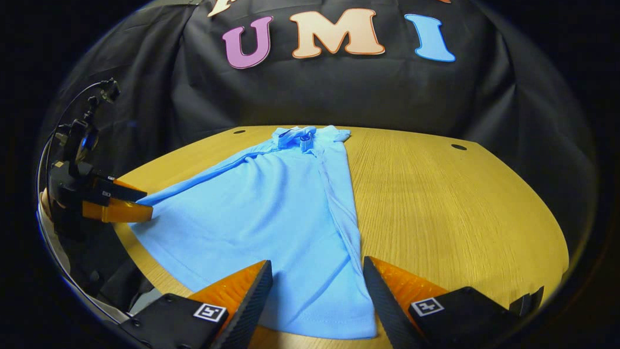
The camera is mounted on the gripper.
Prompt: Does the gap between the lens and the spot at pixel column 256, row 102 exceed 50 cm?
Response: Yes.

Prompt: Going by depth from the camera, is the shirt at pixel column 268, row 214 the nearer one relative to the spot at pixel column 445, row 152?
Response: Yes.

